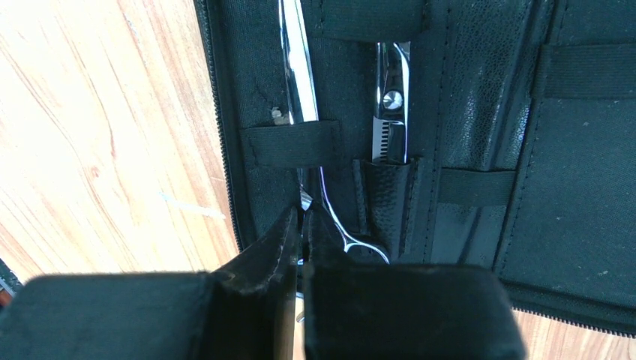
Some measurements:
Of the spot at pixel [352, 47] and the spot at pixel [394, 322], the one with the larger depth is the spot at pixel [352, 47].
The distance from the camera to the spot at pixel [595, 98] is 0.112 m.
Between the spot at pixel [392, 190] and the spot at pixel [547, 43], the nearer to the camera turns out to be the spot at pixel [547, 43].
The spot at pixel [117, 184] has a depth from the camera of 0.149 m.
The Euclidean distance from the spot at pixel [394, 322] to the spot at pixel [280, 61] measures 0.104 m.
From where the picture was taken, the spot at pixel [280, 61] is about 0.116 m away.
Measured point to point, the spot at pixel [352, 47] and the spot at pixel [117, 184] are 0.122 m apart.
